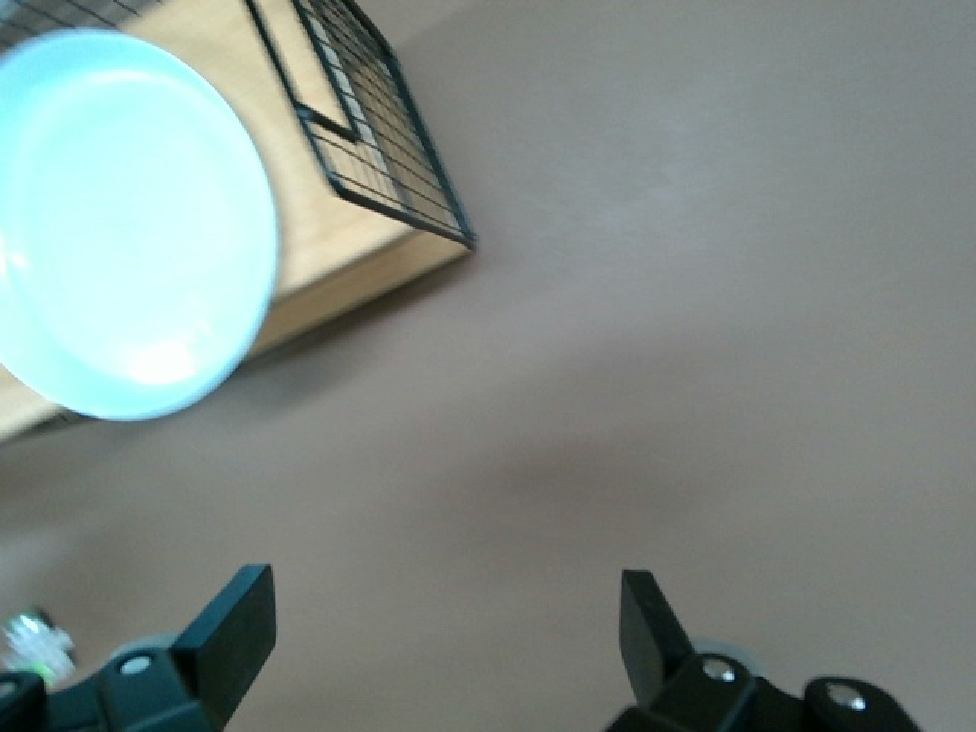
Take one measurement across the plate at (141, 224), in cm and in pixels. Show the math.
Actual size ~ 17.9 cm
Opposite edges: (138, 40), (138, 418)
Apparent size = 418 - 40 = 378 px
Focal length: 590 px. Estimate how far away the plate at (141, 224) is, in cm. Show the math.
Depth = focal length * actual size / apparent size = 590 * 17.9 / 378 = 27.9 cm
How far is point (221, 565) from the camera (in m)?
0.522
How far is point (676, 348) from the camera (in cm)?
42.7
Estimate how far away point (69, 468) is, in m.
0.537
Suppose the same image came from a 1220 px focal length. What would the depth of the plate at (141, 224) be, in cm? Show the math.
Depth = focal length * actual size / apparent size = 1220 * 17.9 / 378 = 57.8 cm
